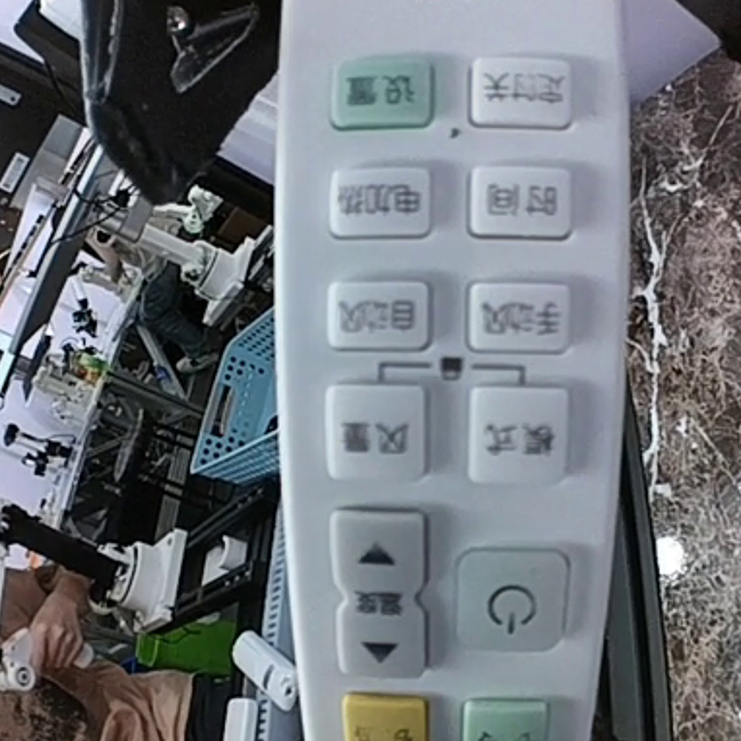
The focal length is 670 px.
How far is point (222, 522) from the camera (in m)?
0.87
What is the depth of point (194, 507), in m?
2.97
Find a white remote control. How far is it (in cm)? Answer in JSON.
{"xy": [454, 150], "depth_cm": 6.1}
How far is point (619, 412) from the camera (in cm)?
6.5
